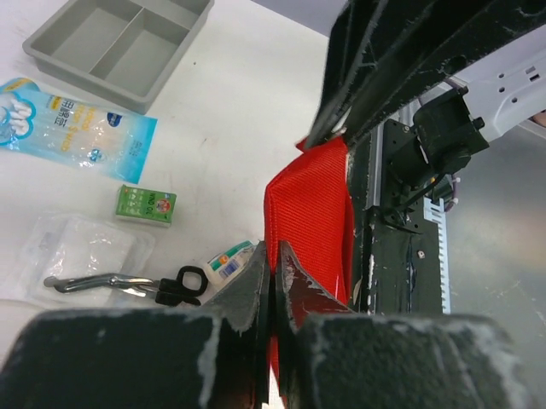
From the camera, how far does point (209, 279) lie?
35.1 cm

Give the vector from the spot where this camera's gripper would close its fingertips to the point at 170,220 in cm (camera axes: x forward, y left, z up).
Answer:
(20.6, 11.3, 0.2)

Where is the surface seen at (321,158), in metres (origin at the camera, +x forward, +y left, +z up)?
(0.160, -0.021, 0.022)

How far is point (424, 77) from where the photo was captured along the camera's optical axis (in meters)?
0.149

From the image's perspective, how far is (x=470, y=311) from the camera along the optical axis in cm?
45.9

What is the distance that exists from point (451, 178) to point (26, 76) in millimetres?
617

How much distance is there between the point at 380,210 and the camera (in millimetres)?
477

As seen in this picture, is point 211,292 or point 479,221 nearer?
point 211,292

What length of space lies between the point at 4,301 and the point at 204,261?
0.178m

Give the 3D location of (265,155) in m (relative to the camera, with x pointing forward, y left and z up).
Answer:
(0.453, 0.017, 0.066)

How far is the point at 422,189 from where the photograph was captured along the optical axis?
49.0 cm

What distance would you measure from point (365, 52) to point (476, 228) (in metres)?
0.488

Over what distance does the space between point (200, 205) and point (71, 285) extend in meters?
0.151

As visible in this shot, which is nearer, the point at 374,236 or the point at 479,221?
the point at 374,236

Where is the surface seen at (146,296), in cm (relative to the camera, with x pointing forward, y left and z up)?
(32.9, 13.1, -9.2)

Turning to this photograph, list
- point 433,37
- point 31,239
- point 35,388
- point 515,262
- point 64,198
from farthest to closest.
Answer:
point 515,262, point 64,198, point 31,239, point 433,37, point 35,388

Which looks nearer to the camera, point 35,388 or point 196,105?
point 35,388

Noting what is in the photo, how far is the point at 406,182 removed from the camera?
0.493m

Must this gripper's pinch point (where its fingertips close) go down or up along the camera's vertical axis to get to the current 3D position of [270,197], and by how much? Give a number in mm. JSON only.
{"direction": "up", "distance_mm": 22}

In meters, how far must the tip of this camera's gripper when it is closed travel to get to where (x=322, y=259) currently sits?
0.029

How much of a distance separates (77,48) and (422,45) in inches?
17.32

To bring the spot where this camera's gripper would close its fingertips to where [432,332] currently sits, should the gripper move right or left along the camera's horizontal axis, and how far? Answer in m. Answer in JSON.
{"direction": "right", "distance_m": 0.018}

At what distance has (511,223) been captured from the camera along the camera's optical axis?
1.864 ft

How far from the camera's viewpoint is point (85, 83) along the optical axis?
1.258 ft

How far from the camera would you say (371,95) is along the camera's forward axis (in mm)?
169

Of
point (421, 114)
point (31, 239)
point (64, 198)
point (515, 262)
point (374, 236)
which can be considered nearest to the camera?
point (31, 239)

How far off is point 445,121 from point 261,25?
0.347 meters
